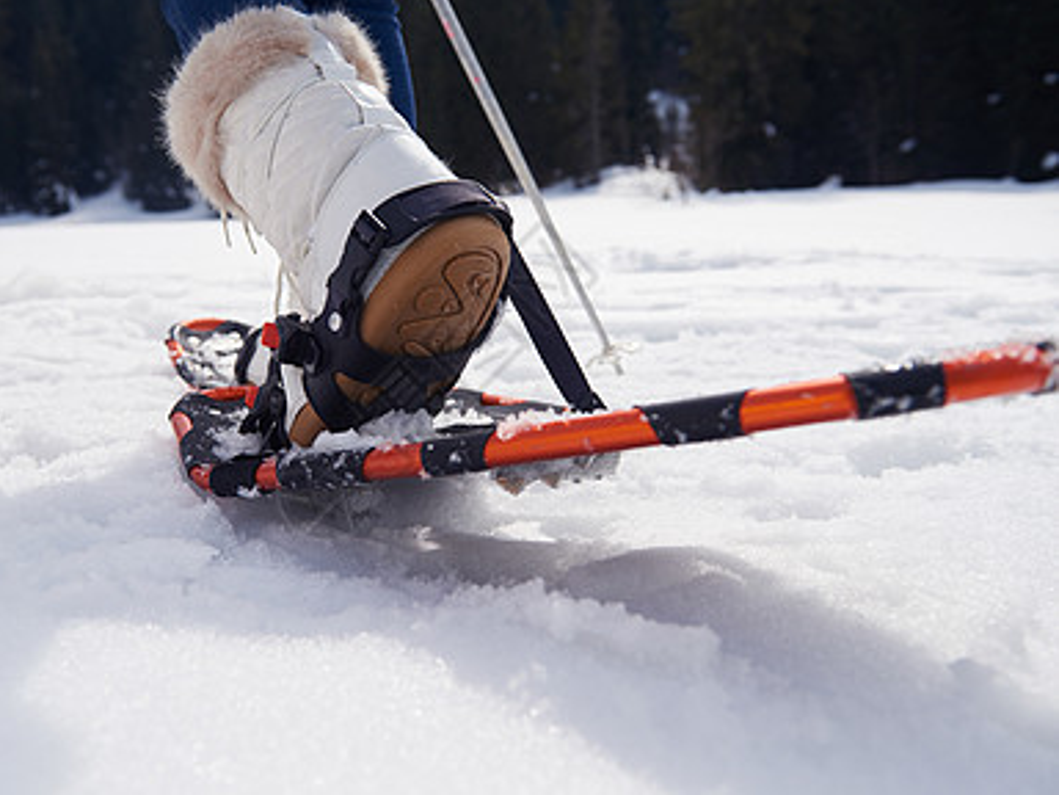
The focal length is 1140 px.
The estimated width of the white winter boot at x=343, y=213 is 10.6 centimetres.
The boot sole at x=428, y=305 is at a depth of 62.1 centimetres.
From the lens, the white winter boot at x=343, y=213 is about 63.6 centimetres away.
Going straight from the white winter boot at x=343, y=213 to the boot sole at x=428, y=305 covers 7.2 centimetres.
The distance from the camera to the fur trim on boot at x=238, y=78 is 70.5 centimetres.
